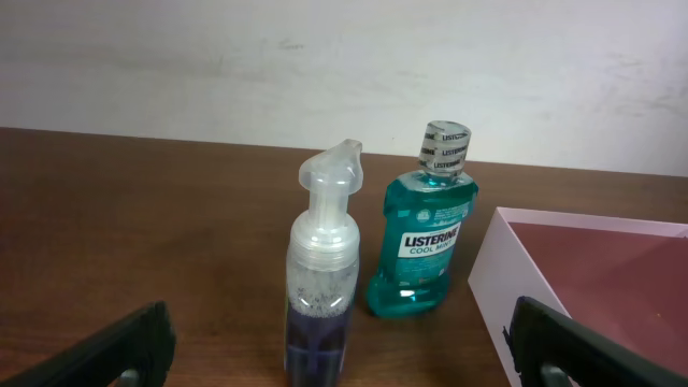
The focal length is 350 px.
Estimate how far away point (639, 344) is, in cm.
31.2
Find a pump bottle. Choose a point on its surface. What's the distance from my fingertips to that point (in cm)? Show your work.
Where the fingertips would meet: pixel (342, 317), depth ~ 9.5 cm
Pump bottle: pixel (320, 285), depth ~ 19.9 cm
Ahead = object depth - fingertip depth = 19.9 - 9.5 = 10.4 cm
Right of the fingertips ~ -1.3 cm
Down from the fingertips ~ 1.8 cm
Distance = sqrt(ahead**2 + right**2 + down**2) = sqrt(10.4**2 + (-1.3)**2 + 1.8**2) = 10.6 cm
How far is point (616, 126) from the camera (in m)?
0.629
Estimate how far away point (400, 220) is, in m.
0.261
